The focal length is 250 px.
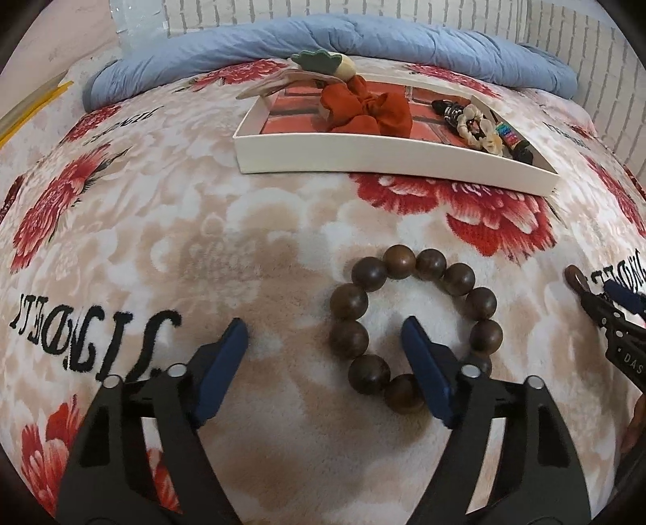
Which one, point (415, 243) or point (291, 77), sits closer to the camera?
point (415, 243)

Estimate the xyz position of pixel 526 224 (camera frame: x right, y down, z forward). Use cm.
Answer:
(18.5, -3.0, 17.1)

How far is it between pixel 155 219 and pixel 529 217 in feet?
1.086

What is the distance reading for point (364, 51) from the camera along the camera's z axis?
54.7cm

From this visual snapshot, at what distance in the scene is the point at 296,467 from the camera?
0.262 ft

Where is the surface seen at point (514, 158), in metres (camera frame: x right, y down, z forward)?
(0.228, -0.118, 0.215)

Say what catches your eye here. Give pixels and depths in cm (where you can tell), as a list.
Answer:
- orange scrunchie (365, 106): 19.6 cm
- rolled blue quilt (323, 40)
- brown wooden bead bracelet (349, 339)
- white tray (395, 158): 17.9 cm

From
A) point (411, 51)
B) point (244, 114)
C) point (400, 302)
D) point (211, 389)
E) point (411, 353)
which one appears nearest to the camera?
point (211, 389)

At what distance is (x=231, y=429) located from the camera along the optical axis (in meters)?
0.089

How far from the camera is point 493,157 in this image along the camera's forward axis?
166 mm

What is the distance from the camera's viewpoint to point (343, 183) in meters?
0.188

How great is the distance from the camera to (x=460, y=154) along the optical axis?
0.169m

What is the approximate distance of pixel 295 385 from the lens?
0.104 metres

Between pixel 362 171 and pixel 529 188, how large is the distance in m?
0.186

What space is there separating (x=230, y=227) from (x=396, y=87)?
34.6cm

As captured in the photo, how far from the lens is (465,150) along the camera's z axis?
166mm

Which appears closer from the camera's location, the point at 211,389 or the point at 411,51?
the point at 211,389

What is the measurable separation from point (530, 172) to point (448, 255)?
0.149 metres
